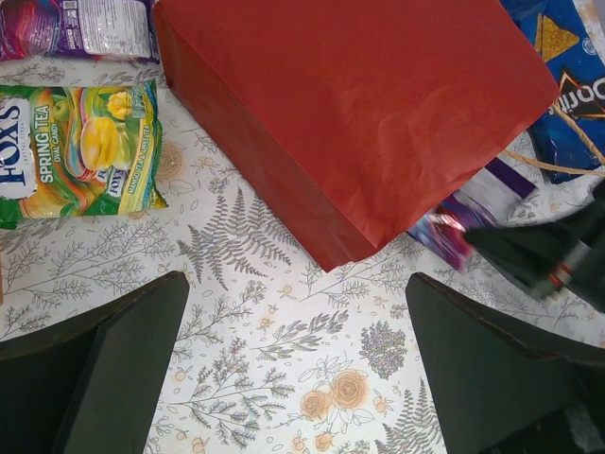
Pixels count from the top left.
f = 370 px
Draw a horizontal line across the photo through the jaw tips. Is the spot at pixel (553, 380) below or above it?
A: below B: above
A
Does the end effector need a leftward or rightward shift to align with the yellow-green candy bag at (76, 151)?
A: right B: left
B
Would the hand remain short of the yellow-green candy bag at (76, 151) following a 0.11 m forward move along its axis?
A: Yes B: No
A
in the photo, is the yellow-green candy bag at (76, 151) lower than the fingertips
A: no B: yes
A
